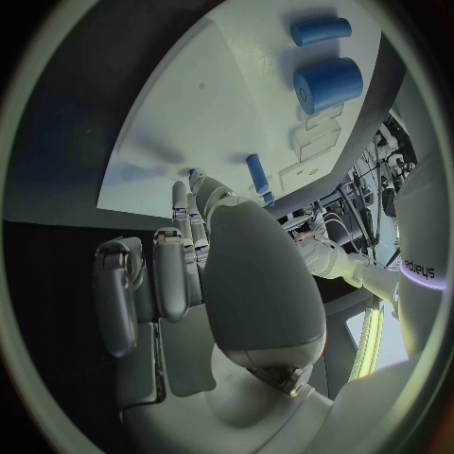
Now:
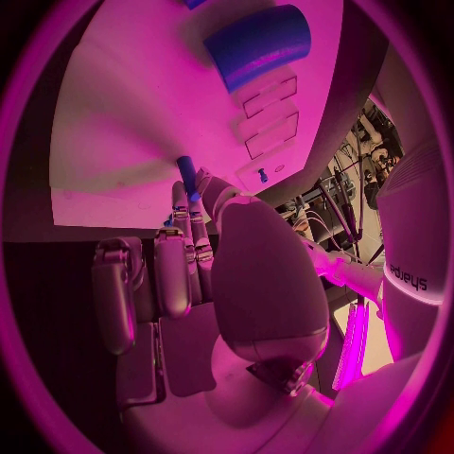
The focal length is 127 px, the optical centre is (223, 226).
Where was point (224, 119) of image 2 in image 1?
[287, 127]
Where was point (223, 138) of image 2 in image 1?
[281, 142]
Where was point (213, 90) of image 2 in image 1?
[287, 104]
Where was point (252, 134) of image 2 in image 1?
[306, 143]
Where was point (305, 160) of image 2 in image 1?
[333, 165]
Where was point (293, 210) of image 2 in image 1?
[311, 214]
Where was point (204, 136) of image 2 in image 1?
[269, 139]
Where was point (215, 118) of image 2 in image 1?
[281, 125]
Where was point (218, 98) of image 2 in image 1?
[289, 111]
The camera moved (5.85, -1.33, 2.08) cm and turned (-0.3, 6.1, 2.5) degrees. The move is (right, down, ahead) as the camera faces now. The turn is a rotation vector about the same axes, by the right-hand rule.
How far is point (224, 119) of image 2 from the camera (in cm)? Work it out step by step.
Same point in image 1: (287, 127)
Lens distortion: too large to triangulate
Estimated depth ≈ 11.2 cm
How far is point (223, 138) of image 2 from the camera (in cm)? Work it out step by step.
Same point in image 1: (281, 142)
Lens distortion: too large to triangulate
Estimated depth ≈ 13.4 cm
